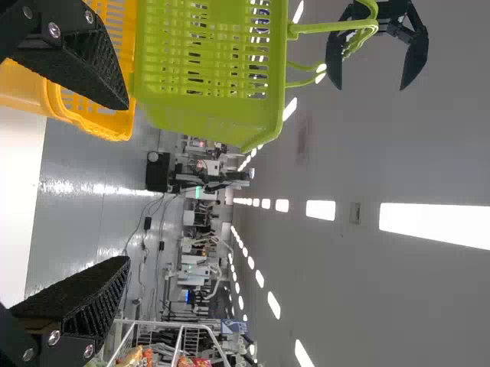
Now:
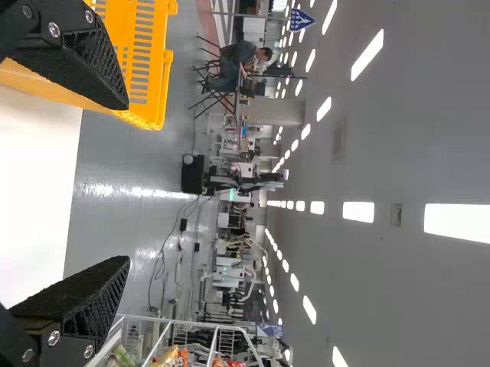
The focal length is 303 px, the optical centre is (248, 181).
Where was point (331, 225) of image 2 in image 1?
[294, 222]
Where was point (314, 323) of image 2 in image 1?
[278, 317]
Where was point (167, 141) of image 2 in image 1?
[131, 138]
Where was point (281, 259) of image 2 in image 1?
[246, 256]
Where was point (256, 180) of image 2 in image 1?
[222, 179]
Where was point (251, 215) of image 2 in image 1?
[217, 213]
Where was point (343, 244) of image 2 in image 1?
[306, 241]
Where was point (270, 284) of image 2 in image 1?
[236, 281]
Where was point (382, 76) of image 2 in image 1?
[344, 80]
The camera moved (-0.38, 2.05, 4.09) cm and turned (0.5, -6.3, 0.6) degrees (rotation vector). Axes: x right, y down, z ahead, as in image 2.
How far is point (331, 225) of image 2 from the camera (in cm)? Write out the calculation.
Match in image 1: (294, 222)
Lens distortion: small
Without the rotation = (294, 222) rotated by (-0.5, 6.3, -0.6) degrees = (329, 225)
Parallax in x = 329 - 331 = -2 px, too small to triangulate
Depth by eye ≈ 578.2 cm
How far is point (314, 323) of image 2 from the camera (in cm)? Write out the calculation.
Match in image 1: (278, 317)
Lens distortion: small
Without the rotation = (278, 317) rotated by (-0.5, 6.3, -0.6) degrees = (314, 322)
Parallax in y = 322 - 323 = -1 px, too small to triangulate
Depth by eye ≈ 635.9 cm
